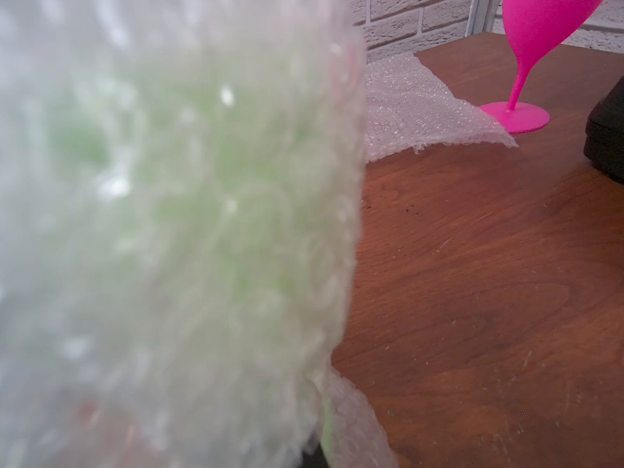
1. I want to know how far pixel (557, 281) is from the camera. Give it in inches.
7.3 inches
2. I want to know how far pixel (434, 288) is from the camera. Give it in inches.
7.6 inches
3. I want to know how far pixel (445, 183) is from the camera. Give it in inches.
10.3 inches
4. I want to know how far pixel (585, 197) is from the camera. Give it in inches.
9.0 inches
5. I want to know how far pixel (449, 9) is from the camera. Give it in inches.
23.7 inches
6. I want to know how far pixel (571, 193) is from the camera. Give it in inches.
9.2 inches
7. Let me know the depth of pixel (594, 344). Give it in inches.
6.3 inches
